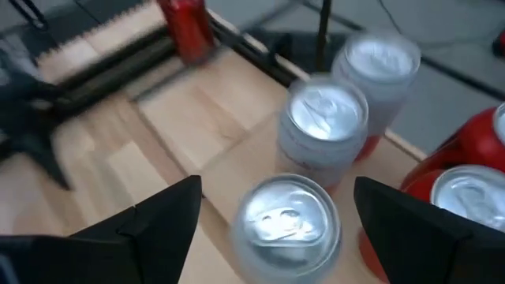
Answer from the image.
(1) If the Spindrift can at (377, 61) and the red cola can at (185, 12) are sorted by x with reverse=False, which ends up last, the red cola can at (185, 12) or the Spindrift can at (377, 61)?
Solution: the Spindrift can
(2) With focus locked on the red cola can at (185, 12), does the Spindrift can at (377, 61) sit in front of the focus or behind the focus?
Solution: in front of the focus
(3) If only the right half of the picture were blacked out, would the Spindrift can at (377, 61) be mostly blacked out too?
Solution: yes
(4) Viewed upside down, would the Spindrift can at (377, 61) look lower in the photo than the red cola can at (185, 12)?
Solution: no
